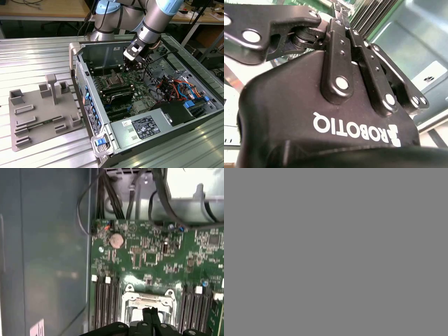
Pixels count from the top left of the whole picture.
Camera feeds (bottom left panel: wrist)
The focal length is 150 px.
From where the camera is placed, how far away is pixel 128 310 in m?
0.207

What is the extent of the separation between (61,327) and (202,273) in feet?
0.579

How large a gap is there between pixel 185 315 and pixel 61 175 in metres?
0.217

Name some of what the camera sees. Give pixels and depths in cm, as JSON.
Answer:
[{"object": "case wall", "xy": [42, 254], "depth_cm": 12.0}, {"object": "silvery cpu cover", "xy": [131, 299], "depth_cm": 20.1}]

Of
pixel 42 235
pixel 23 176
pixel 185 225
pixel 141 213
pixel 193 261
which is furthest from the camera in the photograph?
pixel 141 213

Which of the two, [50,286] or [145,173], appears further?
[145,173]

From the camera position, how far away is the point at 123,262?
20.3 centimetres

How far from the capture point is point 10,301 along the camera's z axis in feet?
0.304

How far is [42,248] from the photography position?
0.120 m

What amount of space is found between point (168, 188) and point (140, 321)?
0.158 metres

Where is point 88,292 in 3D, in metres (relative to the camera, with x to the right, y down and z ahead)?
(-0.036, 0.061, 0.218)

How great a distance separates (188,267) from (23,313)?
0.179 m

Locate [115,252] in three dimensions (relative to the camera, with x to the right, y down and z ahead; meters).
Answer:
(0.005, 0.001, 0.204)

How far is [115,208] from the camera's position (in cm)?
20.7

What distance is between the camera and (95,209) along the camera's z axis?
0.214 metres

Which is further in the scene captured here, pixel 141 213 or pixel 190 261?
pixel 141 213

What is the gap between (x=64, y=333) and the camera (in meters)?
0.164

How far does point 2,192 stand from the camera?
0.084 meters
